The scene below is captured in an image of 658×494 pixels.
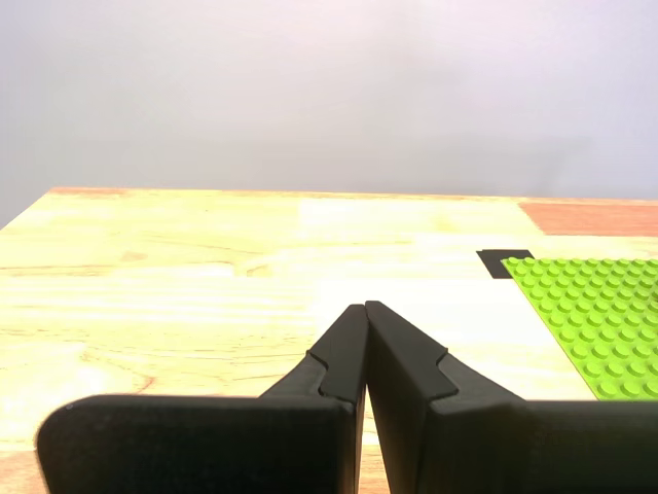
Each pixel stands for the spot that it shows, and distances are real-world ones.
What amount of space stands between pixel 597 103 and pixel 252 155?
85.3cm

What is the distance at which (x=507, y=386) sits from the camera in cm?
26.2

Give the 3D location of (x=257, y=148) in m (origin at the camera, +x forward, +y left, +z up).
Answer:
(0.987, 0.167, 0.237)

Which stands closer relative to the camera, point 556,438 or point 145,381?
point 556,438

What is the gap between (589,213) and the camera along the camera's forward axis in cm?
48.3

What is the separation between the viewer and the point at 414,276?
0.357 m

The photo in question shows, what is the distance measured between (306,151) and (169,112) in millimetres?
331

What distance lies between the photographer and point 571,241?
1.387ft

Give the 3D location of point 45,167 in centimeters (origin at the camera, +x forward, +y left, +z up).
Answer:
(97.7, 68.4, 19.2)

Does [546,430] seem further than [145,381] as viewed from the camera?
No

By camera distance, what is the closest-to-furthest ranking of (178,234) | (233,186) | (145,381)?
(145,381) < (178,234) < (233,186)

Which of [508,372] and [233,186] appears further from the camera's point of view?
[233,186]

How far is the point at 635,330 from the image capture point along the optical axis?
1.026ft

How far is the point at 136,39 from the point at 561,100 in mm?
981

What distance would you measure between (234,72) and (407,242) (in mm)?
680

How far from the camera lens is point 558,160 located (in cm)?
105.1

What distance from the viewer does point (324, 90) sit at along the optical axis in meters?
0.925

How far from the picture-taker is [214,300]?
319mm

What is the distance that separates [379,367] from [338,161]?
3.169ft

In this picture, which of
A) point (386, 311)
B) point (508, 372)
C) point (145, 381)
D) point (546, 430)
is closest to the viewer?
point (546, 430)

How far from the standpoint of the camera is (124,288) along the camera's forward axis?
0.327m

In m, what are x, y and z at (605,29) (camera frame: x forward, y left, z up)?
(0.887, -0.618, 0.480)

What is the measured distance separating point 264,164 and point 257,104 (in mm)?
145
